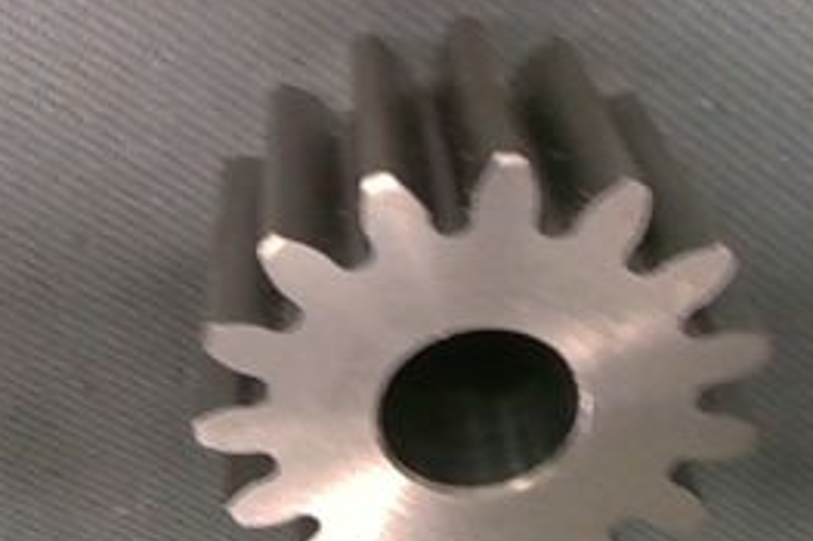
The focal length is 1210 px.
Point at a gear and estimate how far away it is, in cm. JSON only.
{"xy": [499, 381], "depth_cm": 9.5}
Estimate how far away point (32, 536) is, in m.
0.12
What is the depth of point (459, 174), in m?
0.08
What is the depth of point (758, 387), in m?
0.12
